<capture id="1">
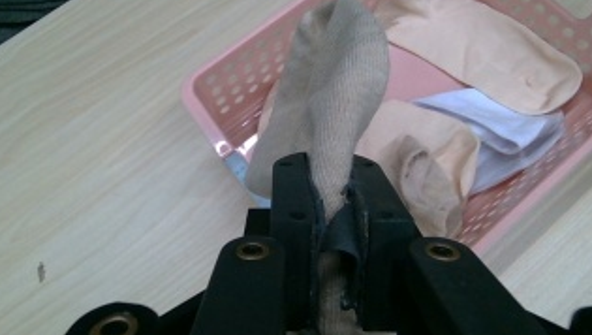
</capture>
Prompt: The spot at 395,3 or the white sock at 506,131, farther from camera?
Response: The spot at 395,3

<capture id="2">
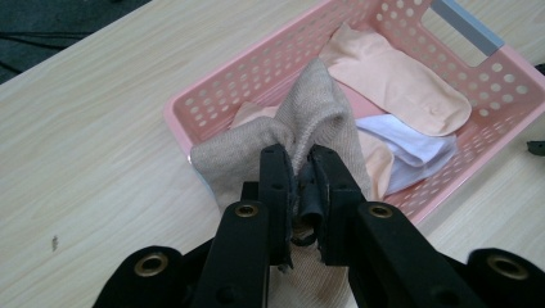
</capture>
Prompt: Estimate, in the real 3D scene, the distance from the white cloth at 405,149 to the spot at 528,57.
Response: 9.5 inches

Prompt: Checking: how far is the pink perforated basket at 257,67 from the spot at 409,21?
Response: 7.3 inches

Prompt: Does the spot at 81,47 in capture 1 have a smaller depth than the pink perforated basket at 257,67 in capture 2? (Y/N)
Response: N

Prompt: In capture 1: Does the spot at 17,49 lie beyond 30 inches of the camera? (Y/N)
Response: N

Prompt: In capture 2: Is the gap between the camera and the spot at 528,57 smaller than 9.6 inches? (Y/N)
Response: N

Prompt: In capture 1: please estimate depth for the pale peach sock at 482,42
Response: 14.7 inches

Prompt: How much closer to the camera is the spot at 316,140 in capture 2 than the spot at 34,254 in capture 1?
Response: 8.4 inches

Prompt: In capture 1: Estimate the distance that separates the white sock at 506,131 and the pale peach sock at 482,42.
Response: 4.1 inches

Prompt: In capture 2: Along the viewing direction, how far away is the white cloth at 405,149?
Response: 11.0 inches

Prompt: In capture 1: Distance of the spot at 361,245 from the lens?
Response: 3.3 inches

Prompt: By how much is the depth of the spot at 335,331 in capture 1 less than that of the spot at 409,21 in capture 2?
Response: 9.1 inches

